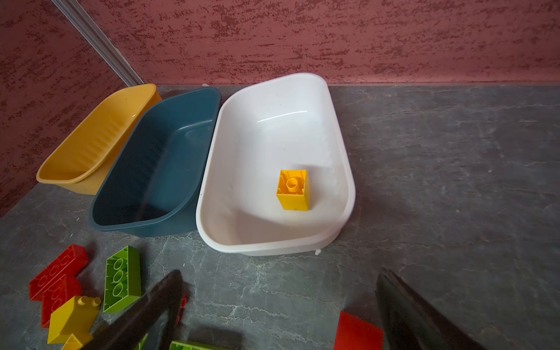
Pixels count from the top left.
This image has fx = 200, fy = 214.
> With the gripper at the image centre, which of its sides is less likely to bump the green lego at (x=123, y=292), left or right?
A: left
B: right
B
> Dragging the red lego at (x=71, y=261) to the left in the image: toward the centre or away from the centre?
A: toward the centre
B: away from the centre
B
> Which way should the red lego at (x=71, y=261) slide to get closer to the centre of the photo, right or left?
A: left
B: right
B
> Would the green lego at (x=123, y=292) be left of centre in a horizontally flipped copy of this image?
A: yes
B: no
B
